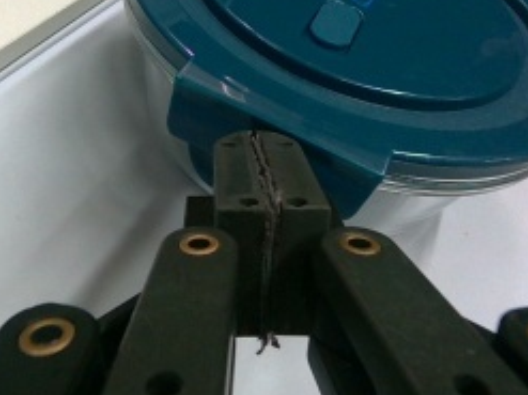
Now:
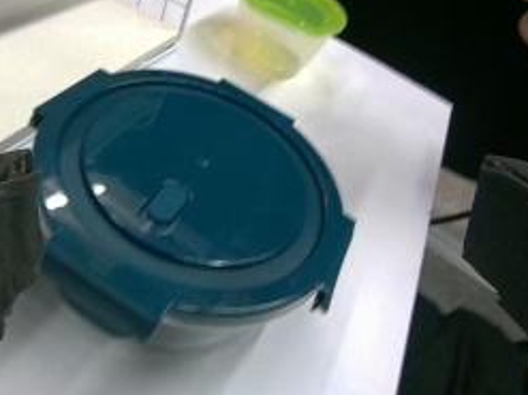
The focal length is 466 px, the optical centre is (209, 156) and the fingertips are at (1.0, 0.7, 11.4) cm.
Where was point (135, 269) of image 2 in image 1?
[327, 109]
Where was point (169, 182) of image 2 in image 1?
out of view
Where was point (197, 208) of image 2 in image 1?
[377, 31]
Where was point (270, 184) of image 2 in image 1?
[459, 5]
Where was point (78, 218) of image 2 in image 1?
[219, 47]
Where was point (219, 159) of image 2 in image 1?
out of view
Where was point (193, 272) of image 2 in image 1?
[403, 112]
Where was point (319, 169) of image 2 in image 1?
out of view
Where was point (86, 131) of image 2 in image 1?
out of view
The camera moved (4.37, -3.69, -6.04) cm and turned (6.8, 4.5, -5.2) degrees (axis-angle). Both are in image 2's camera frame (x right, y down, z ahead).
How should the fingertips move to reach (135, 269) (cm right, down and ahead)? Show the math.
In image 1: (327, 109)
Lens distortion: small
Without the rotation = (327, 109) rotated by (-6.8, -4.5, 5.2) degrees = (290, 174)
Shift in x = 290 − 135 = 155 px
Pixels from centre = 290 − 209 = 81 px
Depth = (focal length × move right − pixels from centre × move ahead) ÷ shift = (466 × 4.37 − 81 × (-6.04)) ÷ 155 = (2036.42 − (-489.24)) ÷ 155 = 2525.66 ÷ 155 = 16.3 cm
Right of the camera = (x − centre x) × depth ÷ focal length = (135 − 209) × 16.3 ÷ 466 = -2.6 cm
Down from the camera = (y − centre y) × depth ÷ focal length = (269 − 156) × 16.3 ÷ 466 = 4.0 cm
Offset = (right, down, depth) − fingertips = (-2.6, 4.0, 16.3) − (1.0, 0.7, 11.4) = (-3.6, 3.3, 4.9) cm
Between the fingers? no
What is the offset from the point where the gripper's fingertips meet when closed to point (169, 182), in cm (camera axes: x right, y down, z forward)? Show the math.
In image 1: out of view, so can't triangulate
Estimated depth ≈ 20.0 cm
Right of the camera = (x − centre x) × depth ÷ focal length = (169 − 209) × 20.0 ÷ 466 = -1.7 cm
Down from the camera = (y − centre y) × depth ÷ focal length = (182 − 156) × 20.0 ÷ 466 = 1.1 cm
Offset = (right, down, depth) − fingertips = (-1.7, 1.1, 20.0) − (1.0, 0.7, 11.4) = (-2.7, 0.4, 8.6) cm
Between the fingers? no
